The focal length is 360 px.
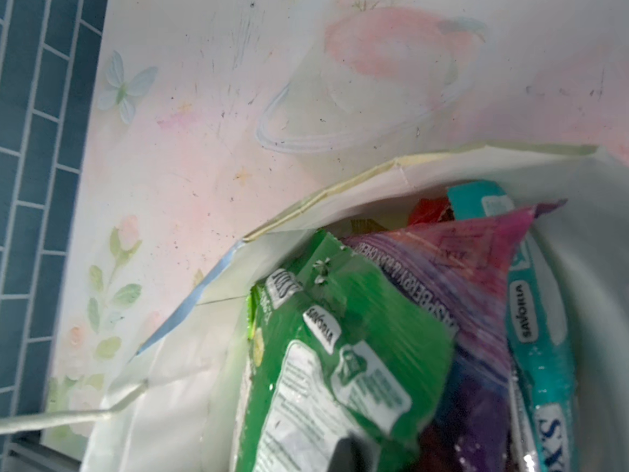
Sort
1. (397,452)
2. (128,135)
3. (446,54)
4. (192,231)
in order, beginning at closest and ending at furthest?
1. (397,452)
2. (446,54)
3. (192,231)
4. (128,135)

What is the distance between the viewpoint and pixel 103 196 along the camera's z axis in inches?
22.57

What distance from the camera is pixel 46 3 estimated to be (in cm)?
60.2

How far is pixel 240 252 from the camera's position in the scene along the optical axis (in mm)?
131

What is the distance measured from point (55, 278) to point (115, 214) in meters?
0.173

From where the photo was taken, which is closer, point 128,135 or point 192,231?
point 192,231

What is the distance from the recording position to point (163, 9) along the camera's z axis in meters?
0.561

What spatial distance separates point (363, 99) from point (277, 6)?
6.87 inches

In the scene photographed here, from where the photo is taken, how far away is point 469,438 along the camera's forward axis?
84 millimetres

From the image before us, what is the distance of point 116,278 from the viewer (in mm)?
544

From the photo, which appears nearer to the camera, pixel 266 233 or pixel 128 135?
pixel 266 233

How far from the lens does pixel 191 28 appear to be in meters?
0.533

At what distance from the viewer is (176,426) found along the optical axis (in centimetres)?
16.8

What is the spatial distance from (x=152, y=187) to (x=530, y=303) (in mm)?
508

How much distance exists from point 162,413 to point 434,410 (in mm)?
123

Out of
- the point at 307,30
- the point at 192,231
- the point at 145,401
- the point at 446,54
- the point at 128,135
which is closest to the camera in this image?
the point at 145,401

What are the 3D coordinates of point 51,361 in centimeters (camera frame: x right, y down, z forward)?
(-41.1, 18.8, 63.5)

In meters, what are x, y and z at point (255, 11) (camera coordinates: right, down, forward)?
(-0.071, -0.266, 0.486)

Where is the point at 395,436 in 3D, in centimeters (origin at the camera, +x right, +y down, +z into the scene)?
(1.9, 4.2, 8.0)

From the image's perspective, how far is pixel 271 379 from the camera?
0.406ft

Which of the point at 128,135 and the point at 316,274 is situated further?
the point at 128,135

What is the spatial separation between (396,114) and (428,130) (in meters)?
0.039

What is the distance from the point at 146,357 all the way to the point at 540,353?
0.147 metres
